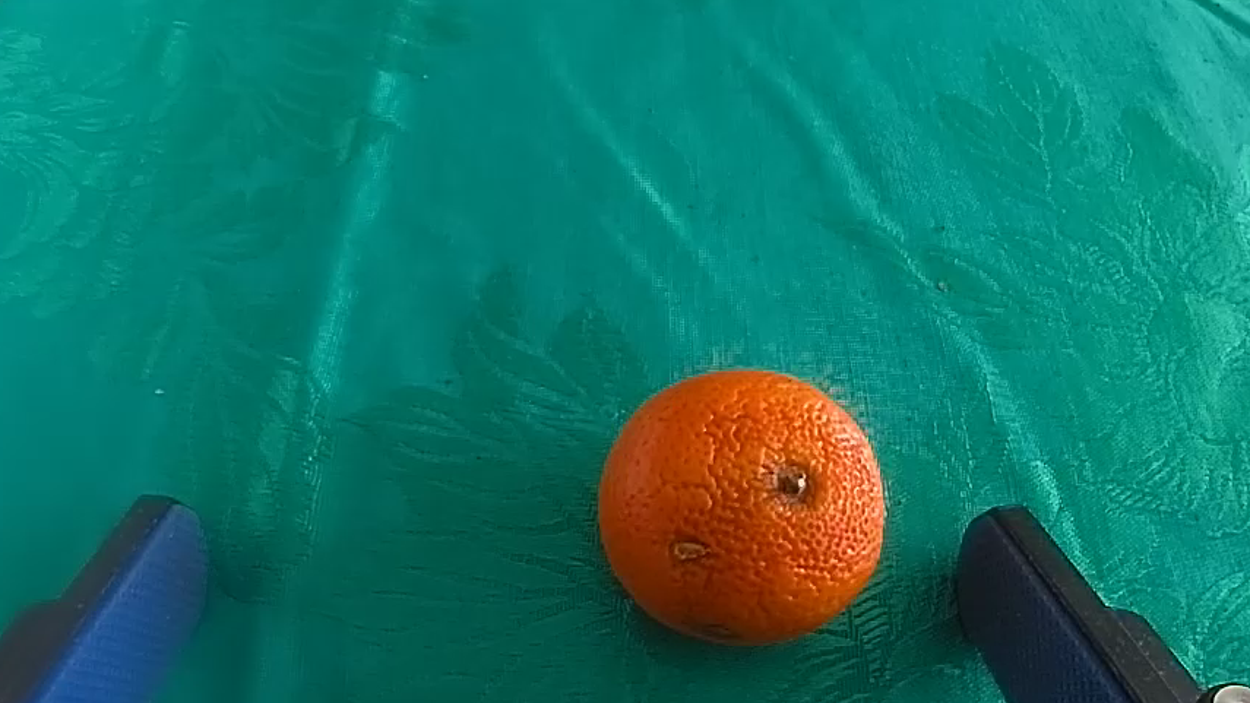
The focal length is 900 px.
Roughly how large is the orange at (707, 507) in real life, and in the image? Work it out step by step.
True size ≈ 3.2 cm
Edges: (598, 507), (883, 507)
Apparent size = 883 − 598 = 285 px
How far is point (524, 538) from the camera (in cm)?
11.2
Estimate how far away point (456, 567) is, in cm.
10.9
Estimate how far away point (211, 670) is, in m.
0.099
